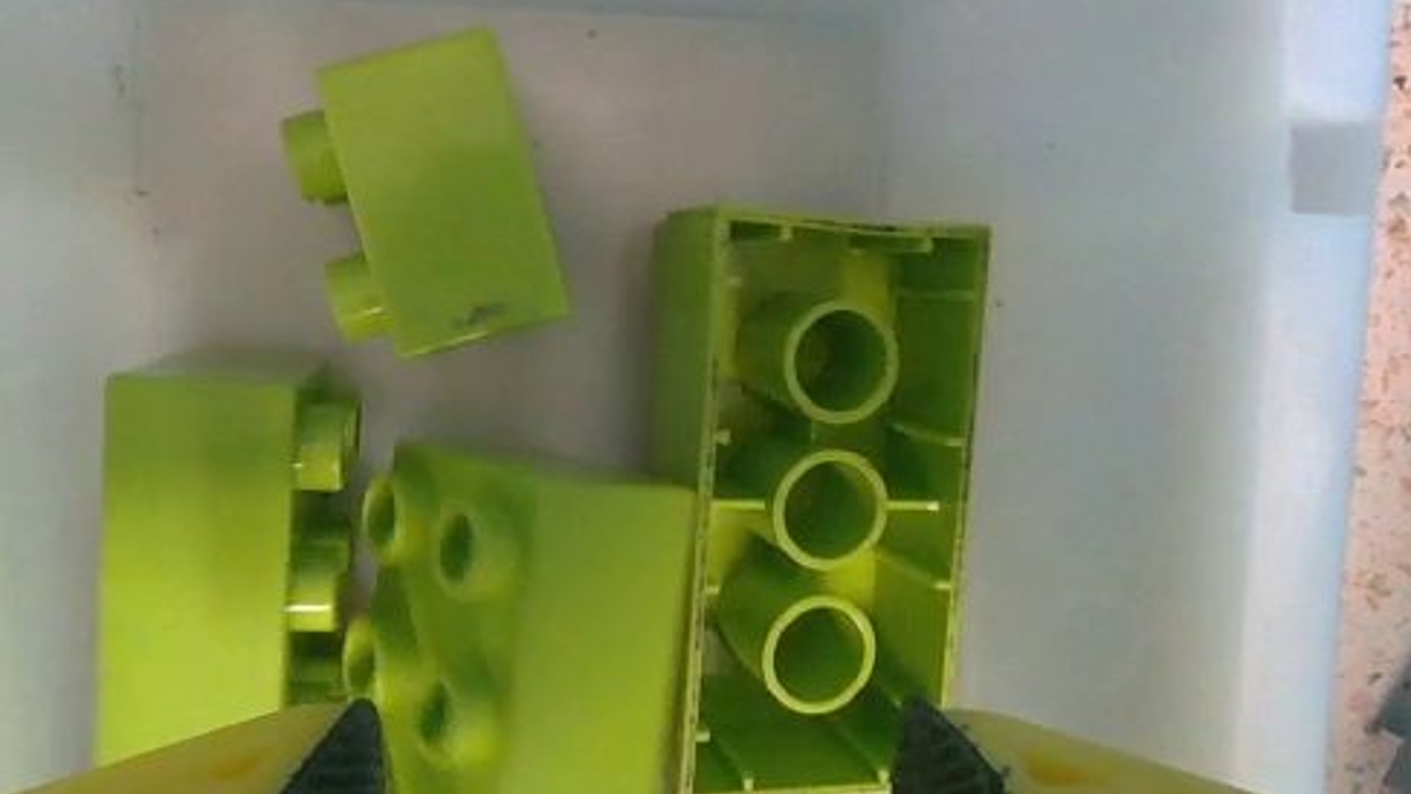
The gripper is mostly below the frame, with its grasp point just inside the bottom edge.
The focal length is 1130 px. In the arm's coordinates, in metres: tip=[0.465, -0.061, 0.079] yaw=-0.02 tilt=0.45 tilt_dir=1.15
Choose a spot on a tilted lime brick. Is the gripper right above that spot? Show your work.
Tilted lime brick: pixel (540, 734)
Where the gripper would land: (604, 679)
Error right in the picture ≈ -0.007 m
Error up in the picture ≈ -0.005 m
Picture right, in the arm's axes = (cos(yaw), sin(yaw)) = (cos(-0.02), sin(-0.02)) = (1.000, -0.020)
Picture up, in the arm's axes = (-sin(yaw), cos(yaw)) = (0.020, 1.000)
Move = error right * picture right + error up * picture up = -0.007 * (1.000, -0.020) + (-0.005) * (0.020, 1.000) = (-0.007, -0.005) m
Goal = tip + move = (0.465, -0.061) + (-0.007, -0.005) = (0.458, -0.066) m
Length of the move = sqrt((-0.007)^2 + (-0.005)^2) = 0.009 m
Lined up (within 0.02 m)? 0.009 < 0.02, so yes
